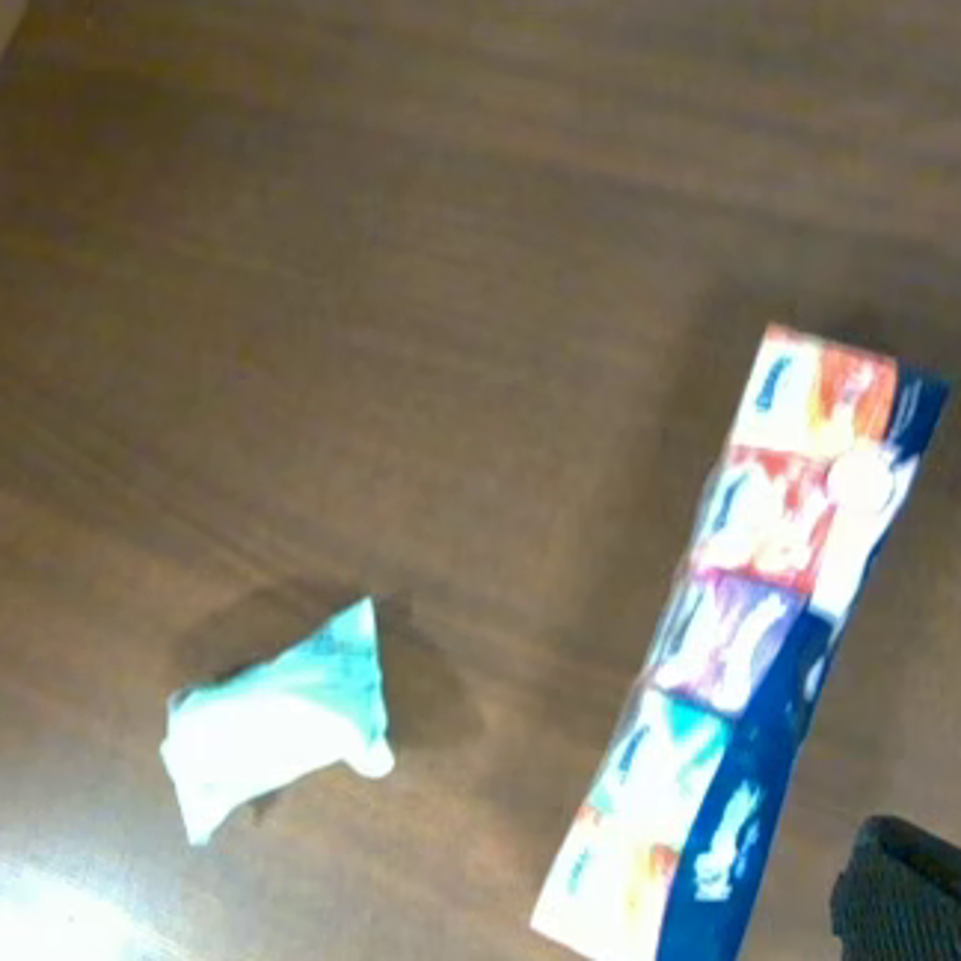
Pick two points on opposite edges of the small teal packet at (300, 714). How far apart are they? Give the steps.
Physical size ≈ 10.8 cm
Opposite edges: (167, 765), (381, 684)
Size in pixels = √((381 - 167)² + (765 - 684)²) = 229 px
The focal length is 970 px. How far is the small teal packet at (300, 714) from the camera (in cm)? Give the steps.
Depth = focal length · physical size / size in pixels = 970 · 10.8 / 229 = 45.7 cm
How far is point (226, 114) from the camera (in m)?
0.587
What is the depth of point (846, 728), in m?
0.411
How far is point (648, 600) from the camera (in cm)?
44.7
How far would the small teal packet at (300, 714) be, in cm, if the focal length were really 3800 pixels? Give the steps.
Depth = focal length · physical size / size in pixels = 3800 · 10.8 / 229 = 179.2 cm
